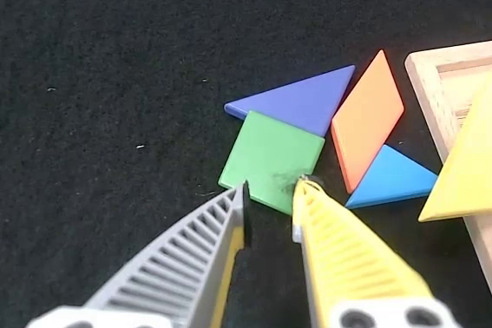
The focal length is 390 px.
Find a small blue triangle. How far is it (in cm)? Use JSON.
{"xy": [305, 104], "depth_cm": 17.7}
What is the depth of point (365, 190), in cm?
16.2
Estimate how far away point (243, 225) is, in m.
0.116
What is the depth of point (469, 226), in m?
0.162
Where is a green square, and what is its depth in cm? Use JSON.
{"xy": [274, 152], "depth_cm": 16.1}
